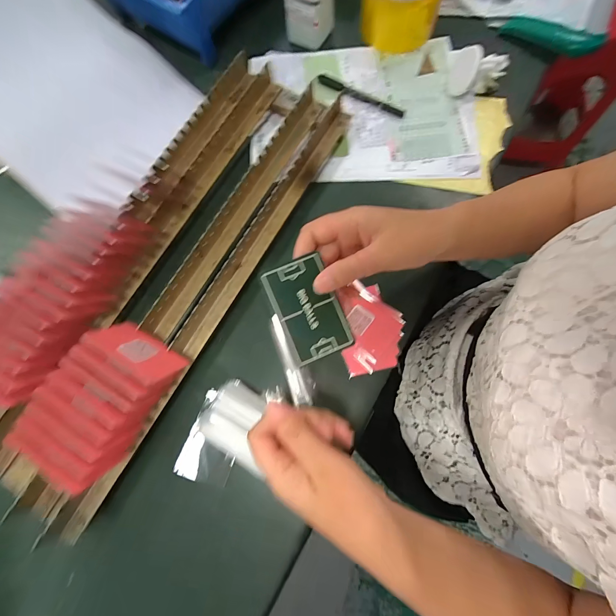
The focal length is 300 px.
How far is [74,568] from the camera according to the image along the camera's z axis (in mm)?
311

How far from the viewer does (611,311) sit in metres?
0.198

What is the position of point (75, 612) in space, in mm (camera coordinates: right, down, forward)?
(-235, 307, 300)

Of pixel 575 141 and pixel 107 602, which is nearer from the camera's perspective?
pixel 107 602

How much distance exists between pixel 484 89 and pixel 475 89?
0.51 inches

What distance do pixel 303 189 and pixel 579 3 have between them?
0.490 meters

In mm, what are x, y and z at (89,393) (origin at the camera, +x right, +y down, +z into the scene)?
(-195, 77, 266)

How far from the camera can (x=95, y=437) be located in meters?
0.257

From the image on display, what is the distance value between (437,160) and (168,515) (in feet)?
1.755

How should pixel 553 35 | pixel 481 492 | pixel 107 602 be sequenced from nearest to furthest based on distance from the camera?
pixel 107 602 → pixel 481 492 → pixel 553 35

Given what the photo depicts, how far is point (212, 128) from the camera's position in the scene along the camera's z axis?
1.305 ft

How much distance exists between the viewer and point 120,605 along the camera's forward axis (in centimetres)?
30.5

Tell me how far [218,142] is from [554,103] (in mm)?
1353

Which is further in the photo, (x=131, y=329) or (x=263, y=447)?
(x=131, y=329)

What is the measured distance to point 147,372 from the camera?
0.276 meters

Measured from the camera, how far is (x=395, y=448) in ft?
1.879

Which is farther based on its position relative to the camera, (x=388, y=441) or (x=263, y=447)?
(x=388, y=441)

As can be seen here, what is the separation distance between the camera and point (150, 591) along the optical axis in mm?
308

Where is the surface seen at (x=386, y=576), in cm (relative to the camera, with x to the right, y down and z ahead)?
(5.2, 17.7, 19.7)

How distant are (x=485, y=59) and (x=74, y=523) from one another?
719 millimetres

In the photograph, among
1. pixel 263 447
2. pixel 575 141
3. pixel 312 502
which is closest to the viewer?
pixel 312 502

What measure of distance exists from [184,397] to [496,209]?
37.5 cm

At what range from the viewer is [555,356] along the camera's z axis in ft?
0.693
